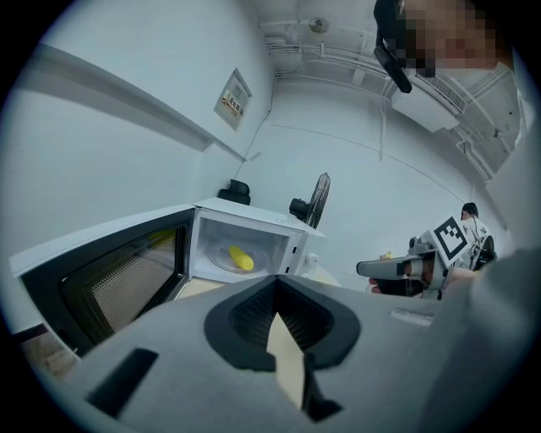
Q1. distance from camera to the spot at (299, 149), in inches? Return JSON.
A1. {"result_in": 62.7}

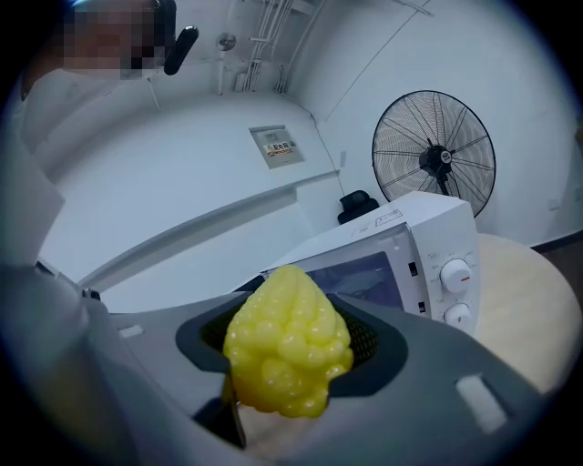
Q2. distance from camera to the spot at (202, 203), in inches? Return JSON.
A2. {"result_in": 36.5}

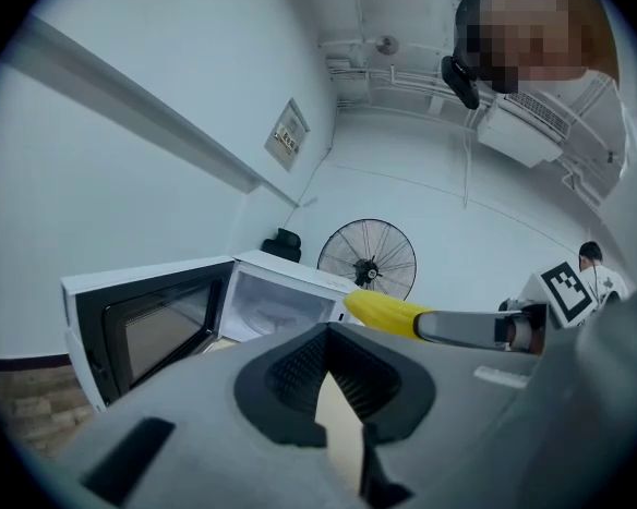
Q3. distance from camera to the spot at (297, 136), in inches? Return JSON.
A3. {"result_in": 54.8}

